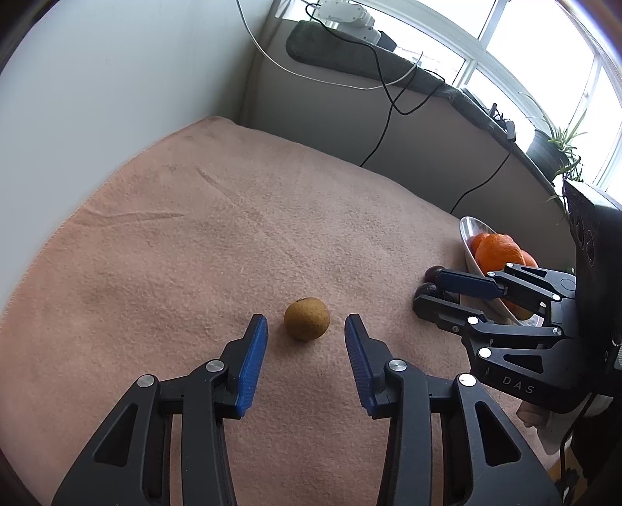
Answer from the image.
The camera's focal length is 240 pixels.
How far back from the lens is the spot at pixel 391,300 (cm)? ~17.8 cm
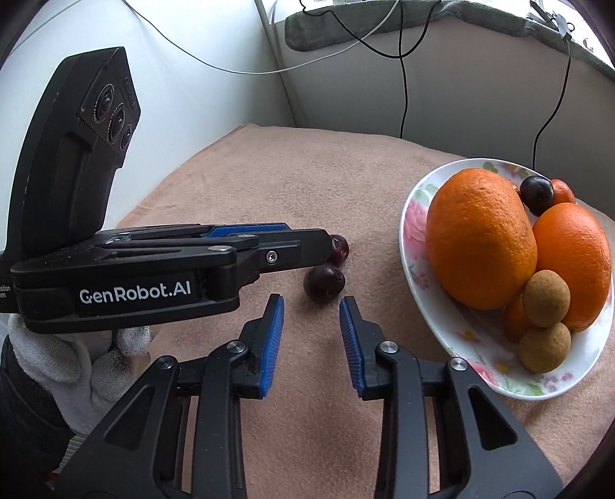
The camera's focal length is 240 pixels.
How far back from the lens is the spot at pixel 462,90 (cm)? ~23.7 cm
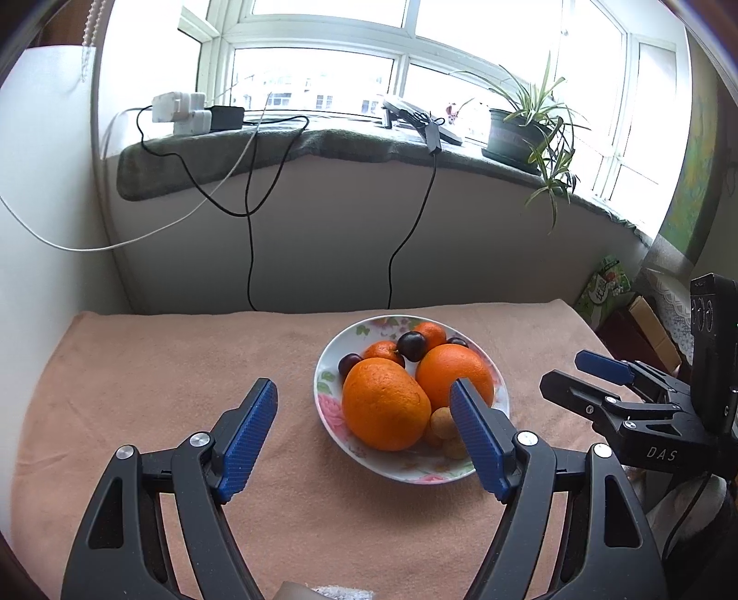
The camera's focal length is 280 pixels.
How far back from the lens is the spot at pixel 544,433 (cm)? ~23.6 cm
